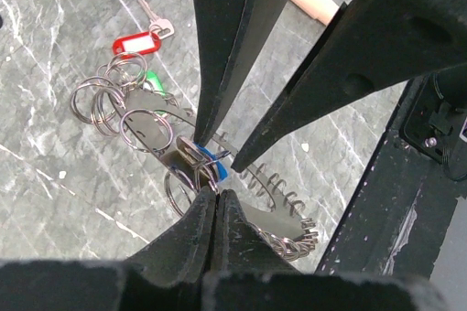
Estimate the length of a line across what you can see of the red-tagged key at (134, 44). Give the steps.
Physical span: about 4.9 cm
Edges: (112, 49), (160, 40)
Span in pixels = sqrt((160 - 112)^2 + (49 - 40)^2) = 49 px
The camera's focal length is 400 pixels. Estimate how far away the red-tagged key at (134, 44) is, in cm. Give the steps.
Depth = focal length * physical span / span in pixels = 400 * 4.9 / 49 = 40.0 cm
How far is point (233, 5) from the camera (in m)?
0.096
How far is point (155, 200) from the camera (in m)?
0.373
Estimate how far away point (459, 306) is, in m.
0.431
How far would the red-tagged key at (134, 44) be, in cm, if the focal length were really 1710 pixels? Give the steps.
Depth = focal length * physical span / span in pixels = 1710 * 4.9 / 49 = 171.0 cm
